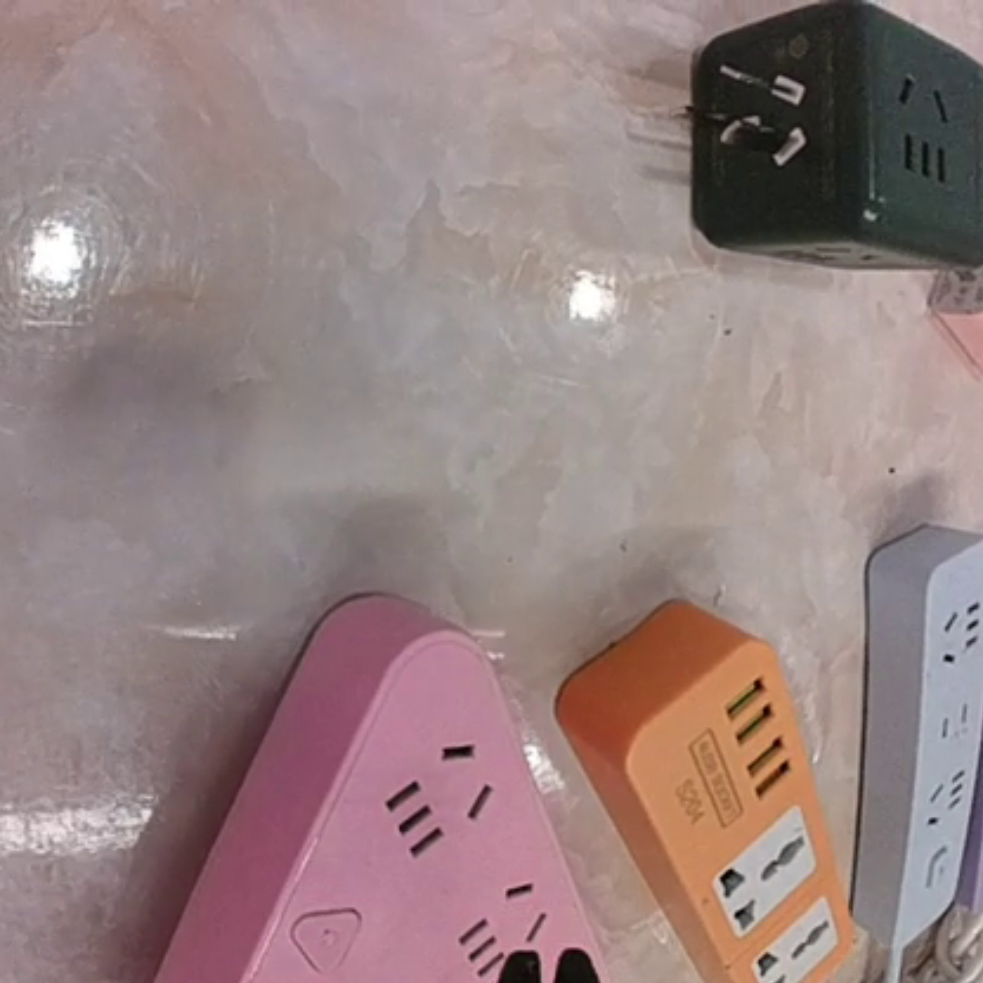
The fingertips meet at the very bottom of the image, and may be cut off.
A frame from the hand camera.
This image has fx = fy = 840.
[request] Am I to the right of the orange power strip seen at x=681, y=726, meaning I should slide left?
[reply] no
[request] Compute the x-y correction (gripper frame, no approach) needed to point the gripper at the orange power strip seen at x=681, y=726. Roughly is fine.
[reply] You'd move 3 cm right and 3 cm down.
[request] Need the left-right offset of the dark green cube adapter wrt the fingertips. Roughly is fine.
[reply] Just about 6 cm right.
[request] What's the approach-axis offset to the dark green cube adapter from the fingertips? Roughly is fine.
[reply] 11 cm from the fingertips.
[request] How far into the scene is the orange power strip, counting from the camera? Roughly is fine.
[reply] The orange power strip sits about 19 cm away.
